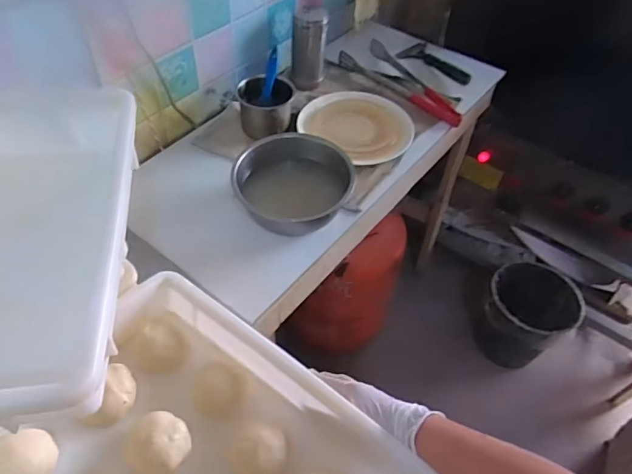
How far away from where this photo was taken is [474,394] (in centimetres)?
155.7

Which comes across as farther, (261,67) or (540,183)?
(540,183)

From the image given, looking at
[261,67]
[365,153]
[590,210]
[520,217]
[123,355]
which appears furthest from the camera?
[520,217]

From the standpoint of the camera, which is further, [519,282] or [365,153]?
[519,282]

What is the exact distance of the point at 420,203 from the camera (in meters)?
1.651

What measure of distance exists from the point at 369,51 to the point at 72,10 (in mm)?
739

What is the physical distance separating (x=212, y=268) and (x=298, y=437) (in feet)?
1.267

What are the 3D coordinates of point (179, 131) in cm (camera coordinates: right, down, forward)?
(-28.4, -21.9, 99.6)

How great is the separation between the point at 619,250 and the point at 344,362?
81.5 centimetres

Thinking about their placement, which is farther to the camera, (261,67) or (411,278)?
(411,278)

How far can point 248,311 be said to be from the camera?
0.860 m

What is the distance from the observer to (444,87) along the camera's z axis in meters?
1.176

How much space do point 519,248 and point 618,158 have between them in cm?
59.6

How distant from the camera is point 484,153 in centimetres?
146.8

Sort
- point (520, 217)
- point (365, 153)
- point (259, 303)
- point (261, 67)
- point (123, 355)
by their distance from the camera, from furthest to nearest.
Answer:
point (520, 217) → point (261, 67) → point (365, 153) → point (259, 303) → point (123, 355)

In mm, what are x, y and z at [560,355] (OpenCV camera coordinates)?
(803, 390, 1663)

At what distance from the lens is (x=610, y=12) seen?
3.924ft

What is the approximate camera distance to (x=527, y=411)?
5.074ft

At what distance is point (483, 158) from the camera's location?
1473mm

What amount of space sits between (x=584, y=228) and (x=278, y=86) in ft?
3.212

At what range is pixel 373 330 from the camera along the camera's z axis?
144.0 cm

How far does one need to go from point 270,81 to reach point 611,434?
4.540 ft

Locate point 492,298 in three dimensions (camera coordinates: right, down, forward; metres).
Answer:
(0.533, 0.187, 1.517)
